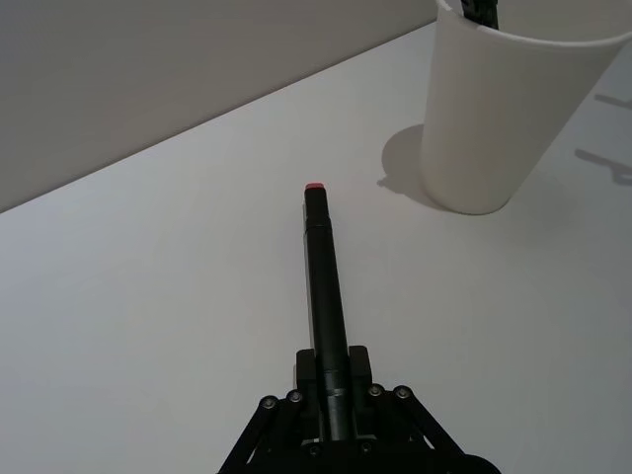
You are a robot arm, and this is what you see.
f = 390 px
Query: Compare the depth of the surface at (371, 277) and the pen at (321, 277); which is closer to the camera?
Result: the pen at (321, 277)
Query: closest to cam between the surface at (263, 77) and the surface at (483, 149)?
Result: the surface at (483, 149)
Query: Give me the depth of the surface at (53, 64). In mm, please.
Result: ~216 mm
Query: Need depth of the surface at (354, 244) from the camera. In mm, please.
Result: ~237 mm
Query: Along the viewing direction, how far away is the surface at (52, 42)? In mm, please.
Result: ~209 mm
